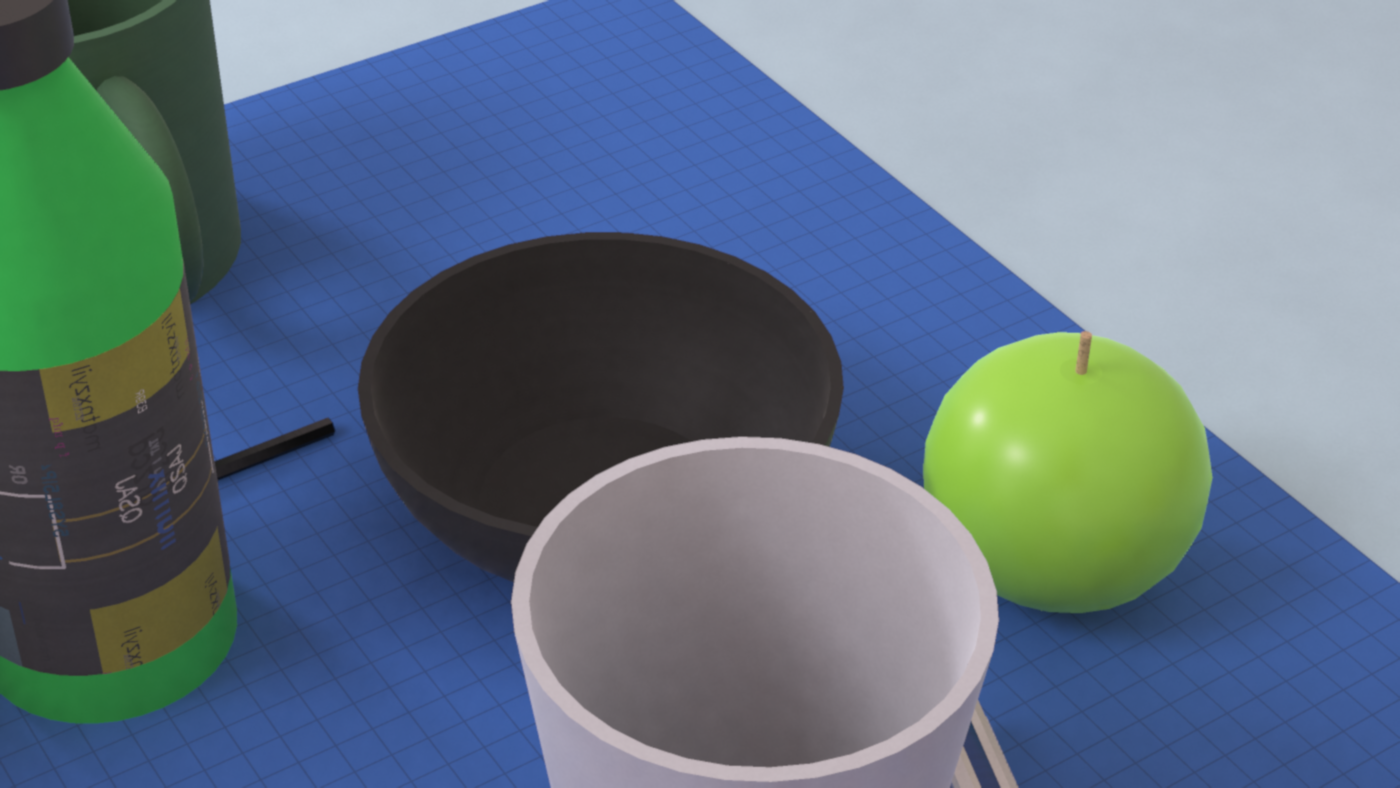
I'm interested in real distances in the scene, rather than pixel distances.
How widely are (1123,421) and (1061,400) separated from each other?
0.014 m

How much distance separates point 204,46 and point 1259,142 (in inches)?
11.96

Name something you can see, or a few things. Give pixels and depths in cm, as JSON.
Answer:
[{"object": "bowl", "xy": [580, 376], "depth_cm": 59.8}]

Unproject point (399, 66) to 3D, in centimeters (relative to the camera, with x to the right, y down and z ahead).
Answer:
(-9.0, -9.9, 72.7)

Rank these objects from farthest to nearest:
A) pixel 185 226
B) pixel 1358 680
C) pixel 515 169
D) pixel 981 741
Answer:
pixel 515 169 > pixel 185 226 > pixel 1358 680 > pixel 981 741

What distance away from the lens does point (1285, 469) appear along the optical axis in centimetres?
59.4

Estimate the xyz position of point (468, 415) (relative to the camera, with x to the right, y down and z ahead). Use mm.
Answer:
(-56, 5, 584)

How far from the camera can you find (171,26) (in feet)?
1.934

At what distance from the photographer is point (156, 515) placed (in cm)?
49.6

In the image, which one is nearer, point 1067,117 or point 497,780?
point 497,780

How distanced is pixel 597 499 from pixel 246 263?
245 millimetres

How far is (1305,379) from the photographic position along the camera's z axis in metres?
0.621

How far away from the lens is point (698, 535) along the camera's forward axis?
45.3cm

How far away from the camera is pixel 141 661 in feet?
1.692

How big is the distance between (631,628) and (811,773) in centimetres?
8.0

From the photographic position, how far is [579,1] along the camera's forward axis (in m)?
0.757

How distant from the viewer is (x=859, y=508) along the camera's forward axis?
0.444 meters

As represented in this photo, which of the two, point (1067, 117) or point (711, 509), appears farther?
point (1067, 117)
